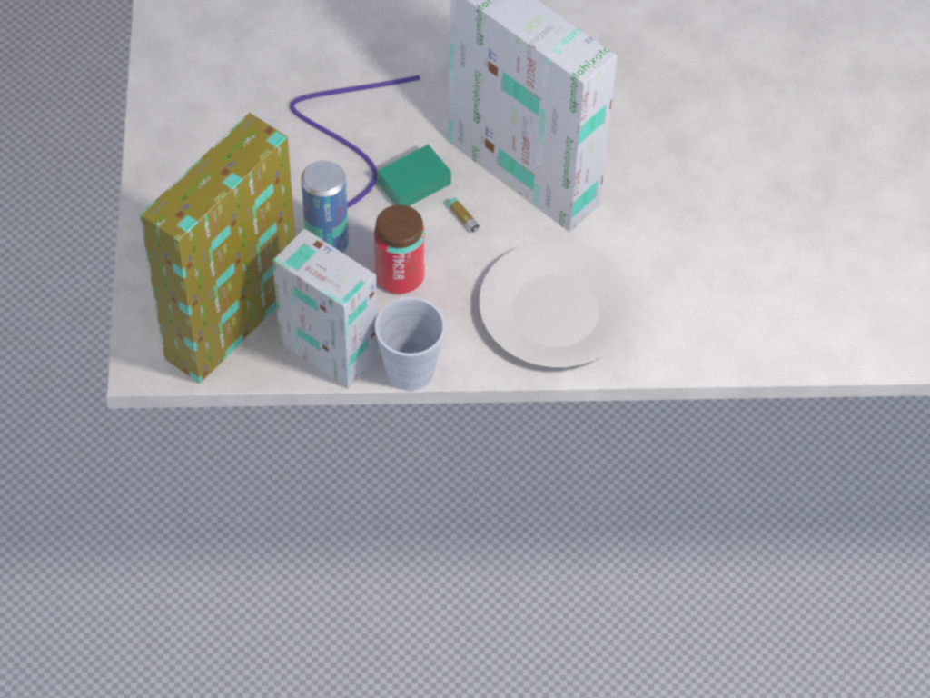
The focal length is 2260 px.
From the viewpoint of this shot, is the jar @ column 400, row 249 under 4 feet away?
nope

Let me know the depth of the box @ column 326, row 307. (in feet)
about 8.3 feet

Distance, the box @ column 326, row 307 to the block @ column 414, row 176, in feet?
about 1.0 feet

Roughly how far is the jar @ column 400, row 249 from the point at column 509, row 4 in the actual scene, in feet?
about 1.0 feet

